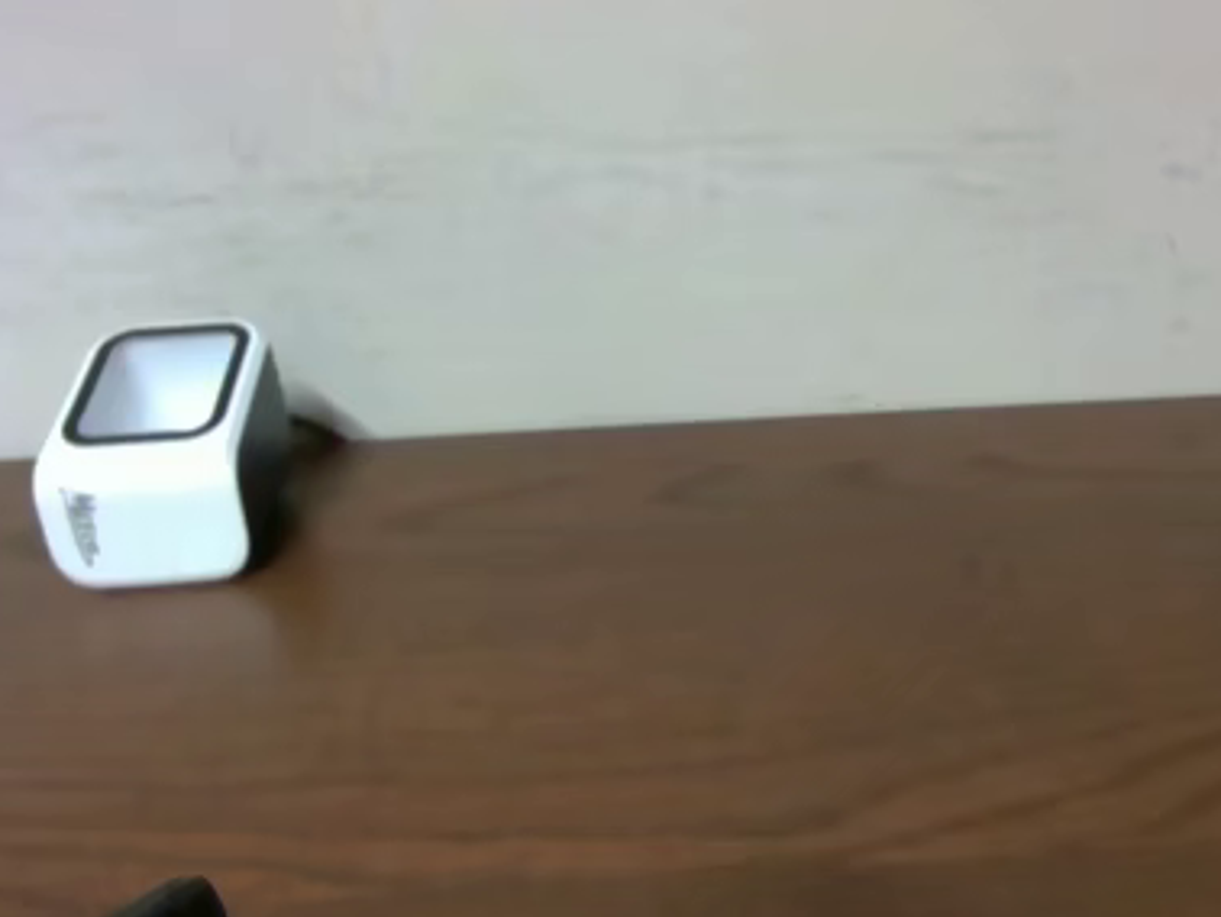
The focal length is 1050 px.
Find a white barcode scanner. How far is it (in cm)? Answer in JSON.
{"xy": [159, 466], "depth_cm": 43.6}
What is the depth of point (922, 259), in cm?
55.0
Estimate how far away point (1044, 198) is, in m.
0.537
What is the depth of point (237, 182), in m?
0.518
